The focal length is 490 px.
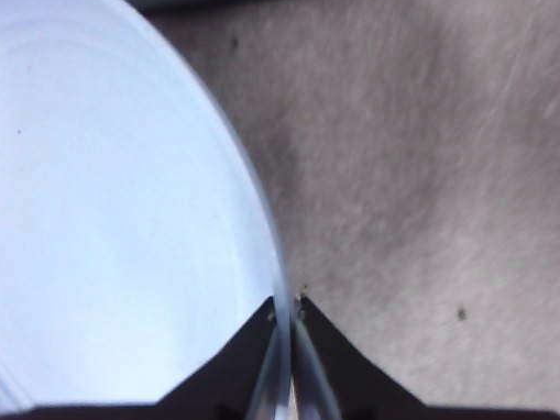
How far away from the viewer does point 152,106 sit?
5.91 inches

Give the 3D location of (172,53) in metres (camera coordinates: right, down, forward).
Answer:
(-0.026, -0.037, 0.119)

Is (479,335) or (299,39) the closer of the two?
(479,335)

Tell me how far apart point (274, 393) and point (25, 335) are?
0.15m

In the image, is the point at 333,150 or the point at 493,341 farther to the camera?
the point at 333,150

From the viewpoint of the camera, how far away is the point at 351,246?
8.88 inches

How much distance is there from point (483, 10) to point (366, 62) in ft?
0.17

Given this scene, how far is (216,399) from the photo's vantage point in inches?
3.16

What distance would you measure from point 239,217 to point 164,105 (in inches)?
1.57

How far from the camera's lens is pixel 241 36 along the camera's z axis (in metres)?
0.25

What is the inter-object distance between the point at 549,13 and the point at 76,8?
0.17 m

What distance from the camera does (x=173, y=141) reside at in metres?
0.15

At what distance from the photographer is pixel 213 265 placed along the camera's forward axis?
0.16m

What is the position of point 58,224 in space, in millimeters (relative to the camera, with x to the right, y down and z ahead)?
(-85, 6, 192)

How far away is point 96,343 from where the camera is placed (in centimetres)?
19.7

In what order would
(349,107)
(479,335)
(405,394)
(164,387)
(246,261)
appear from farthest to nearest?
(349,107) > (479,335) > (164,387) > (246,261) > (405,394)

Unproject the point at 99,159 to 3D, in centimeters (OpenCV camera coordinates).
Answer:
(-6.2, -1.7, 17.2)

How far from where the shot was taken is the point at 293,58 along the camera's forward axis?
238mm

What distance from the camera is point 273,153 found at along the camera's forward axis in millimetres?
242

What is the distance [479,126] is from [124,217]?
0.14 m

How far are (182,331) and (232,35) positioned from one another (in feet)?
0.50

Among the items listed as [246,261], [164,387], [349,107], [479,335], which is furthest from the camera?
[349,107]

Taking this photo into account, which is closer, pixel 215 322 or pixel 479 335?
pixel 215 322
